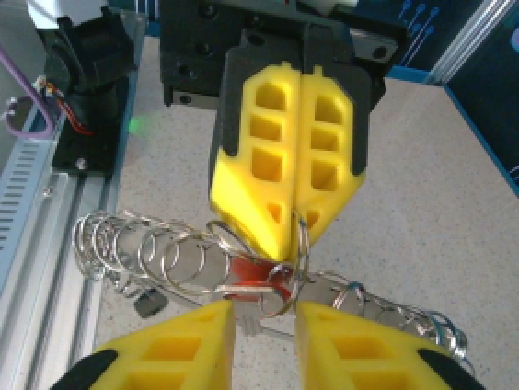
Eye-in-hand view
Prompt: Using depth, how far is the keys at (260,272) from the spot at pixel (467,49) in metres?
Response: 0.909 m.

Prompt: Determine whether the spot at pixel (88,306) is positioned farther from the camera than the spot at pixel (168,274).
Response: Yes.

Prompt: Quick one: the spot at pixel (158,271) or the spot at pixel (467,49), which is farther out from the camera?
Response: The spot at pixel (467,49).

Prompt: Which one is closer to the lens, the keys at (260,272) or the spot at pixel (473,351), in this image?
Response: The keys at (260,272).

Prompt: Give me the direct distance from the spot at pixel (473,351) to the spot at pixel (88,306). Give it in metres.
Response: 0.455 m.

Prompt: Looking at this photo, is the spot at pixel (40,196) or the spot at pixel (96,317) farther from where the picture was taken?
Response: The spot at pixel (40,196).

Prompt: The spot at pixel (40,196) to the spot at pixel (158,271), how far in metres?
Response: 0.332 m.

